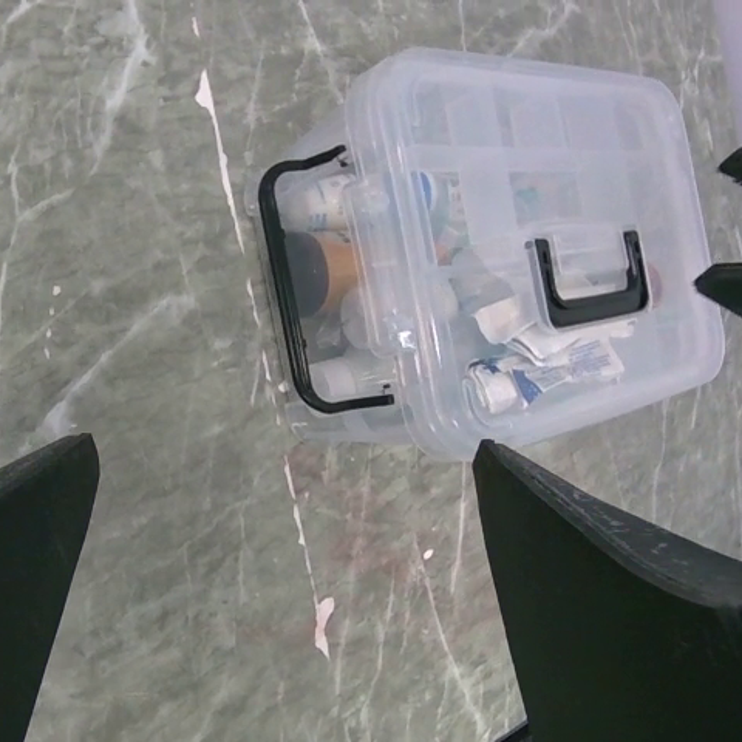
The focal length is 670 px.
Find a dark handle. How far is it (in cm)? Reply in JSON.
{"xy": [272, 232], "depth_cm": 28.0}
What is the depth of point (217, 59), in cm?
36.5
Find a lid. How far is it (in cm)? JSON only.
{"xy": [518, 201], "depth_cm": 28.9}
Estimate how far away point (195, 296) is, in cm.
34.6
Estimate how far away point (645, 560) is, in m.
0.082
